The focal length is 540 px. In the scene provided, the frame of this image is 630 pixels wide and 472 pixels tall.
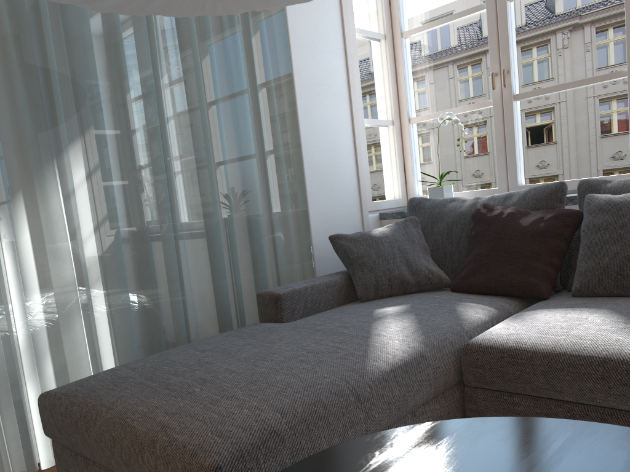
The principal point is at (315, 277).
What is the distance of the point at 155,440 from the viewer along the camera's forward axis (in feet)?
4.19

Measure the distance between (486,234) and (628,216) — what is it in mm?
563

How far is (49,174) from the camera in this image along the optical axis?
6.45 feet

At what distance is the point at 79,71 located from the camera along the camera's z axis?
6.70ft

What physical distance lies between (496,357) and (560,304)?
493mm

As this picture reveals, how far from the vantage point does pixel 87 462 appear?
1.59 metres

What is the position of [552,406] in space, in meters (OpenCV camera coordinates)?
(0.70, 0.38, 1.61)

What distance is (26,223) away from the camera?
1.91 m

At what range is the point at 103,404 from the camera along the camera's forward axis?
5.03 feet

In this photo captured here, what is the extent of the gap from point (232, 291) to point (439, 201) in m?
1.15

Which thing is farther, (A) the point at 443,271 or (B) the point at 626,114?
(B) the point at 626,114

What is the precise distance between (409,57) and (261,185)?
39108mm

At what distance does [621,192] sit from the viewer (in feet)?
7.23

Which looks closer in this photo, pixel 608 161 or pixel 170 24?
pixel 170 24

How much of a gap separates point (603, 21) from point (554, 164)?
13.6 m

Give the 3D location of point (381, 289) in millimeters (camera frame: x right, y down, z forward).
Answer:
(307, 57, 2501)

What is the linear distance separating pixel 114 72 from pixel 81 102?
0.19m

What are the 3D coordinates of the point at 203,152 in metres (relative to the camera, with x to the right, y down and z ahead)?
(-0.50, -0.56, 2.45)

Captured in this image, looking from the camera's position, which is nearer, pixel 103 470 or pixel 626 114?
pixel 103 470

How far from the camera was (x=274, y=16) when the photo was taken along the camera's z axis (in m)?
2.75

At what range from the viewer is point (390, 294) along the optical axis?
8.32 ft

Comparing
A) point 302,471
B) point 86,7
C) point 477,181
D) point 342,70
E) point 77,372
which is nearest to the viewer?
point 302,471

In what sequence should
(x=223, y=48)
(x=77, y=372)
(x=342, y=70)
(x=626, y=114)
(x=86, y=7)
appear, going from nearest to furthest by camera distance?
(x=86, y=7) → (x=77, y=372) → (x=223, y=48) → (x=342, y=70) → (x=626, y=114)
